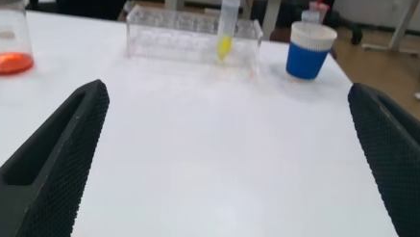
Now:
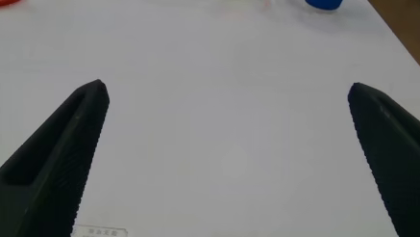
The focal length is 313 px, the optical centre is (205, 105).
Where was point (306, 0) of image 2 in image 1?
[287, 70]
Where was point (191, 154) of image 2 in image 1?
[182, 216]
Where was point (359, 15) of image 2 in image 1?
[336, 84]
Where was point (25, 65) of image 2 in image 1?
[31, 129]
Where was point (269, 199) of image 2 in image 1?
out of view
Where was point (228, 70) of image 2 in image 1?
[216, 136]
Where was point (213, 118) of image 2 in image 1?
[203, 182]
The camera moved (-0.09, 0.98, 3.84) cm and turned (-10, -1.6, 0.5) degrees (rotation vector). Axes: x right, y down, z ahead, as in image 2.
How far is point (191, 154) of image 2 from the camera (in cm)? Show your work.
Match in image 1: (182, 216)
Lens distortion: small
Corrected for the turn = (182, 216) rotated by (10, 1.6, -0.5) degrees = (192, 158)
Shift in y = 158 - 154 = 4 px, too small to triangulate
Estimated depth: about 28.0 cm
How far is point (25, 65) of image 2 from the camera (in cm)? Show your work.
Match in image 1: (31, 129)
Lens distortion: small
Corrected for the turn = (31, 129) rotated by (10, 1.6, -0.5) degrees = (42, 76)
Shift in x = 42 - 25 = 17 px
Pixels from centre = 42 - 205 = -163 px
Depth = (focal length * move right - pixels from centre * move ahead) / shift = (313 * (-0.09) - (-163) * 3.84) / 17 = (-28.17 - (-625.92)) / 17 = 597.75 / 17 = 35.2 cm
